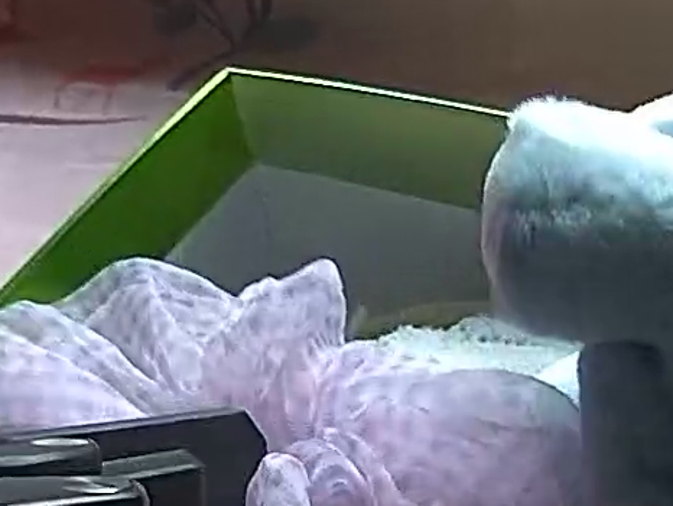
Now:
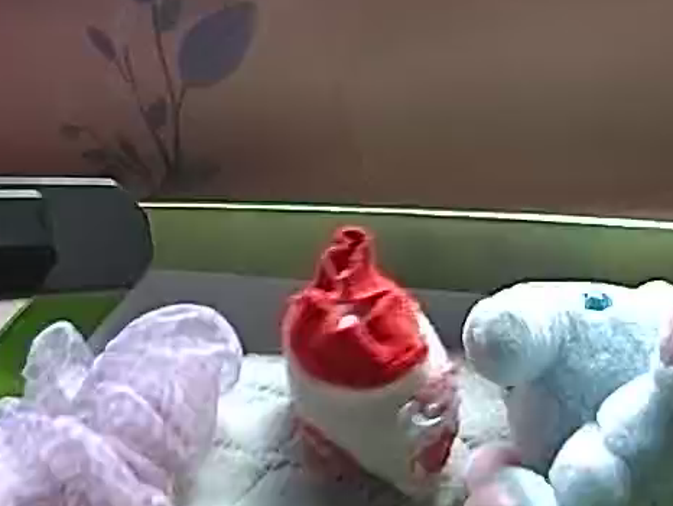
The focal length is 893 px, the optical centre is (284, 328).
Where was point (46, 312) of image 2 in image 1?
[113, 220]
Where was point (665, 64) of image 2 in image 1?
out of view
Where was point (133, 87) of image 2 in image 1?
out of view
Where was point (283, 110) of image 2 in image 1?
out of view
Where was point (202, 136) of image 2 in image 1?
out of view
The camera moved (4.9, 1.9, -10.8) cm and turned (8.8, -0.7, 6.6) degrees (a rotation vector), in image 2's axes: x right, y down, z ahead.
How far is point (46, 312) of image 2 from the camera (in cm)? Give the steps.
In image 1: (113, 220)
Lens distortion: small
Corrected for the turn = (113, 220) rotated by (-8.8, 0.7, -6.6) degrees = (122, 377)
Shift in x = 122 − 46 = 76 px
Pixels from centre = 122 − 284 = -162 px
Depth = (focal length × move right − pixels from centre × move ahead) ÷ shift = (893 × 4.9 − (-162) × (-10.8)) ÷ 76 = (4375.7 − 1749.6) ÷ 76 = 2626.1 ÷ 76 = 34.6 cm
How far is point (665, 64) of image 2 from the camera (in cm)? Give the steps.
In image 1: out of view, so can't triangulate
Depth ≈ 40.0 cm
